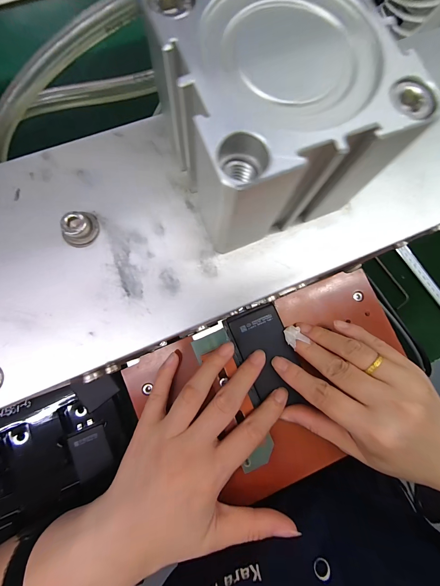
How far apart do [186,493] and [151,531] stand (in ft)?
0.110

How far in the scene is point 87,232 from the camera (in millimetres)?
87

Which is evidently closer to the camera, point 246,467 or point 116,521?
point 116,521

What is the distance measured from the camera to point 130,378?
20.7cm

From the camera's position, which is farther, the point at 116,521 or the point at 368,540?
the point at 368,540

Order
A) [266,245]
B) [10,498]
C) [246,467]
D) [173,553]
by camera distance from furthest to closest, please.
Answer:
[10,498] → [246,467] → [173,553] → [266,245]

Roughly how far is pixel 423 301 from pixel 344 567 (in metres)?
0.315

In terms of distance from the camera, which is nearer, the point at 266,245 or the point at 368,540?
the point at 266,245

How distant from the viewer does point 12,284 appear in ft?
0.281

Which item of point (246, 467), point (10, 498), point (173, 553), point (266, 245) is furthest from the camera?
point (10, 498)

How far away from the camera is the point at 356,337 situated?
0.195 m

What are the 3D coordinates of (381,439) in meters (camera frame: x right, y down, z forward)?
(0.098, 0.089, 0.155)

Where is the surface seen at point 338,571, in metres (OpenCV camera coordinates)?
(0.086, 0.204, 0.187)

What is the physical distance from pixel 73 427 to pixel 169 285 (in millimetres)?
300

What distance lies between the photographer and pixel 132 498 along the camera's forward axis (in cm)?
16.6

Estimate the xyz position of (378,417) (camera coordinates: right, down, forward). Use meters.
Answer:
(0.099, 0.078, 0.160)

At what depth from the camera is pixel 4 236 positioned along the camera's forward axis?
0.296 ft

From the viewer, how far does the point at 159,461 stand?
16.8 centimetres

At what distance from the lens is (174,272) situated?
0.288ft

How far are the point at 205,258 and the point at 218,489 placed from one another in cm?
16.1

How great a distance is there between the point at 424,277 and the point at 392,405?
0.282m

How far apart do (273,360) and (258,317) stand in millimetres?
38

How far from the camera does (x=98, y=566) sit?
0.532 feet
